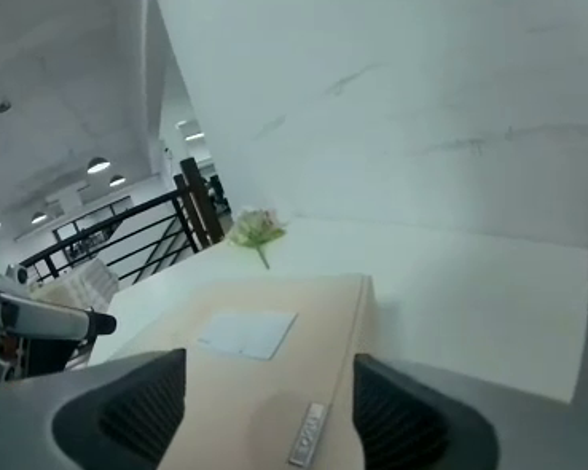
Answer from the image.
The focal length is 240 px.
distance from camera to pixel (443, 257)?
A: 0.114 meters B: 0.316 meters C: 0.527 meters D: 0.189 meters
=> B
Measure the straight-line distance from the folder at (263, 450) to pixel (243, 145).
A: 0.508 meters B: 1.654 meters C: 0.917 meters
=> C
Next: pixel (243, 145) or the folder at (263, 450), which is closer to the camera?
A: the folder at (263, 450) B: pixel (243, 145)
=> A
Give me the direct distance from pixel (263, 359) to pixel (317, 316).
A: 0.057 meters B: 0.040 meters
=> A
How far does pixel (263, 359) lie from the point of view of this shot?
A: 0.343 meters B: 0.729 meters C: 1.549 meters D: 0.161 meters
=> D
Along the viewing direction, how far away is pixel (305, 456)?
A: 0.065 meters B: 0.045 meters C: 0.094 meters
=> C
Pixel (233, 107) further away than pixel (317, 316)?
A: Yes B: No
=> A
